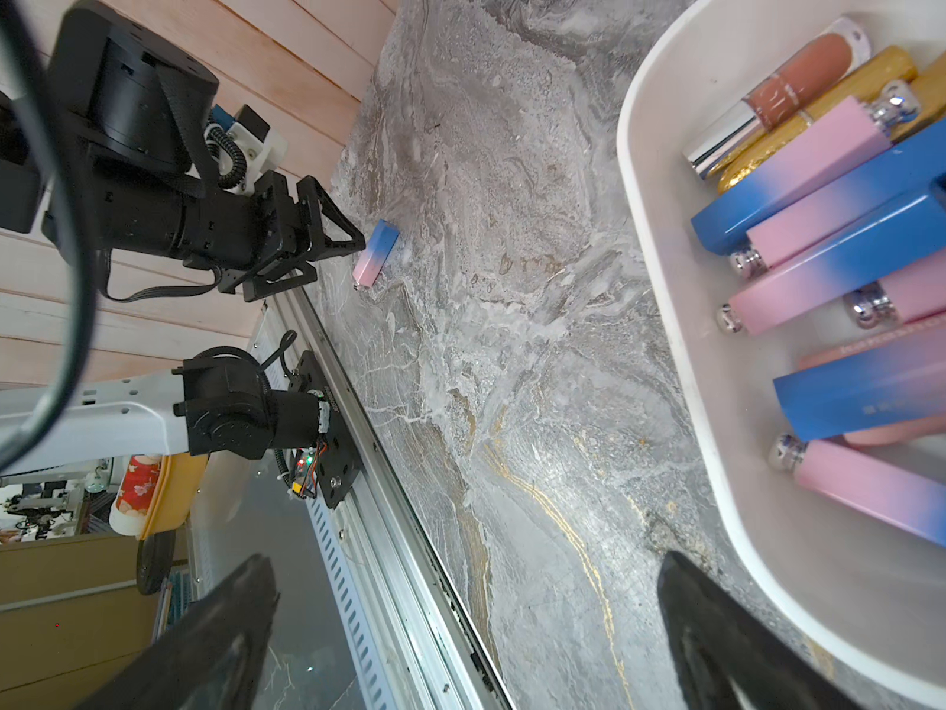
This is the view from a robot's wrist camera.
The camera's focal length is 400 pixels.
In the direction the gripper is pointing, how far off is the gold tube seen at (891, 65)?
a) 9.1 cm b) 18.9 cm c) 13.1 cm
c
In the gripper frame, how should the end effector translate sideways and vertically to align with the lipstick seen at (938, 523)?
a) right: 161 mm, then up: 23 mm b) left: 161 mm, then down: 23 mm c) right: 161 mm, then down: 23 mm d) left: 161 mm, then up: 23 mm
c
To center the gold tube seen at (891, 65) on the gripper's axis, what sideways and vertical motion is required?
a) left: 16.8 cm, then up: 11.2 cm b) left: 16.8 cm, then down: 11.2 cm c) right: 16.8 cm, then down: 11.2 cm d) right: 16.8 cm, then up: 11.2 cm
d
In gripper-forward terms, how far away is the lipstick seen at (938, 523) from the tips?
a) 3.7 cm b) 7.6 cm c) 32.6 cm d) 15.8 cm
a
